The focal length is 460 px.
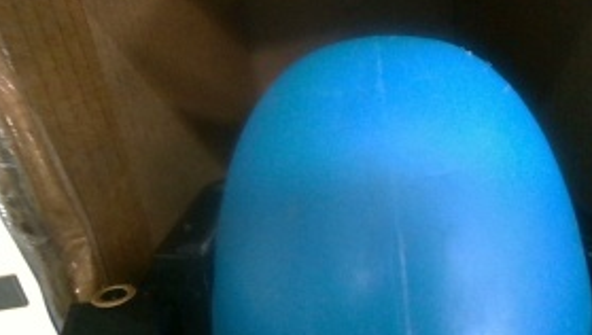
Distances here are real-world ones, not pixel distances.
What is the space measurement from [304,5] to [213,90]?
0.081 m

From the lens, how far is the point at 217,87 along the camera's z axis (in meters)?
0.145

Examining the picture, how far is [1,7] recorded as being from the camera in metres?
0.060

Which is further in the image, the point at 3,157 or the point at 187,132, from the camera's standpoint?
the point at 187,132

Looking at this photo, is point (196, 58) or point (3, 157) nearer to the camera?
point (3, 157)

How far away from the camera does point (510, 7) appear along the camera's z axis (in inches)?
5.12

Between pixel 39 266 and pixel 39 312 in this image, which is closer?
pixel 39 266

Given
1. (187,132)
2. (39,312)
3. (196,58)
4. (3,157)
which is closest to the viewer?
(3,157)

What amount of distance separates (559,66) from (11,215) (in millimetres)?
113

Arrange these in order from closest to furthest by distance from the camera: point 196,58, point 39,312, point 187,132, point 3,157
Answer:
1. point 3,157
2. point 187,132
3. point 196,58
4. point 39,312

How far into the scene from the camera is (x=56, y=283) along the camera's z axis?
0.066m

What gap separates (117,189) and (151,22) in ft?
0.161

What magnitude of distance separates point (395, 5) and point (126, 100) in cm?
14.4

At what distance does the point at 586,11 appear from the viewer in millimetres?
92

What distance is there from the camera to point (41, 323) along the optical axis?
0.936 ft

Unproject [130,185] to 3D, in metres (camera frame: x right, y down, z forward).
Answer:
(-0.025, 0.003, 0.071)

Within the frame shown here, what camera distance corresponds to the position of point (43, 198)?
0.062m

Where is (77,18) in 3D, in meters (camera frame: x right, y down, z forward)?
(-0.034, -0.023, 0.076)

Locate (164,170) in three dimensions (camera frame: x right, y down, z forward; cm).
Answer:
(-2.3, 0.1, 8.2)

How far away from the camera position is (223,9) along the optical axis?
172 millimetres

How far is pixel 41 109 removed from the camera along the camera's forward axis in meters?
0.064

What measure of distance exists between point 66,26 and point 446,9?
0.537 ft
